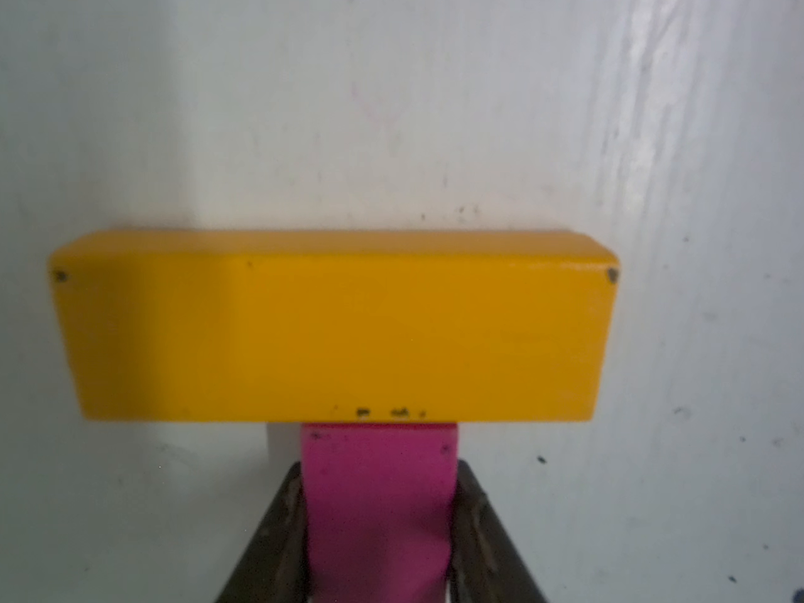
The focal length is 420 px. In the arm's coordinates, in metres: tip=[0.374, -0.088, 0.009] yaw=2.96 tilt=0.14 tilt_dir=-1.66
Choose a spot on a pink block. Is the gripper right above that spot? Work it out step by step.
Pink block: pixel (377, 529)
Spot straight below the gripper: (383, 481)
Gap right in the picture: about -0.002 m
Gap up in the picture: about 0.003 m
Picture right, in the arm's axes = (cos(yaw), sin(yaw)) = (cos(2.96), sin(2.96)) = (-0.984, 0.181)
Picture up, in the arm's axes = (-sin(yaw), cos(yaw)) = (-0.181, -0.984)
Move = gap right * picture right + gap up * picture up = -0.002 * (-0.984, 0.181) + 0.003 * (-0.181, -0.984) = (0.001, -0.003) m
Goal = tip + move = (0.374, -0.088) + (0.001, -0.003) = (0.375, -0.091) m
Length of the move = sqrt(0.001^2 + (-0.003)^2) = 0.003 m
Lined up (within 0.02 m)? 0.003 < 0.02, so yes
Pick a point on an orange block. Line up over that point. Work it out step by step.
Orange block: pixel (335, 327)
Spot straight below the gripper: (383, 481)
Gap right in the picture: about -0.008 m
Gap up in the picture: about 0.043 m
Picture right, in the arm's axes = (cos(yaw), sin(yaw)) = (cos(2.96), sin(2.96)) = (-0.984, 0.181)
Picture up, in the arm's axes = (-sin(yaw), cos(yaw)) = (-0.181, -0.984)
Move = gap right * picture right + gap up * picture up = -0.008 * (-0.984, 0.181) + 0.043 * (-0.181, -0.984) = (0.000, -0.044) m
Goal = tip + move = (0.374, -0.088) + (0.000, -0.044) = (0.374, -0.132) m
Length of the move = sqrt(0.000^2 + (-0.044)^2) = 0.044 m
Lined up to begin with (within 0.02 m)? 0.044 >= 0.02, so no
